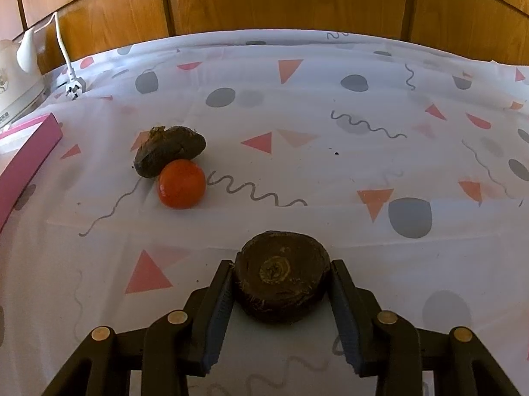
Query: Which side edge of the image is the orange fruit at pixel (180, 180) close to, right or left?
Result: left
Query: Suppose the picture is reflected across a vertical line. Would the orange fruit at pixel (180, 180) then sit to the left or right of the dark round fruit at pixel (281, 269)?
Result: right
